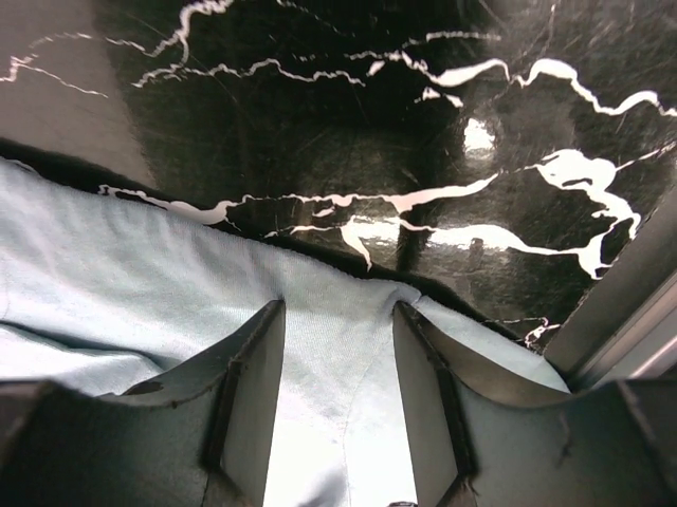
Which direction of camera yaw, right or left, would bring the cloth at (127,264) closer to the middle of the image?
Answer:
Left
For someone standing in front of the camera and facing it, is the cloth at (127,264) to their right or left?
Answer:
Right
